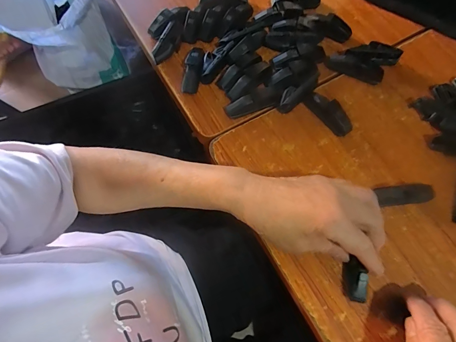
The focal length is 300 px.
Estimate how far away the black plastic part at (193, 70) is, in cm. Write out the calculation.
Edge pixels: (195, 47), (189, 94)
Real size ≈ 6.3 cm
Apparent size = √((195 − 189)² + (94 − 47)²) = 47 px
Distance = focal length × real size ÷ apparent size = 300 × 6.3 ÷ 47 = 40.2 cm
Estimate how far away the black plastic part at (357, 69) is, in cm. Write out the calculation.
Edge pixels: (326, 57), (383, 77)
Real size ≈ 8.1 cm
Apparent size = √((383 − 326)² + (77 − 57)²) = 60 px
Distance = focal length × real size ÷ apparent size = 300 × 8.1 ÷ 60 = 40.5 cm
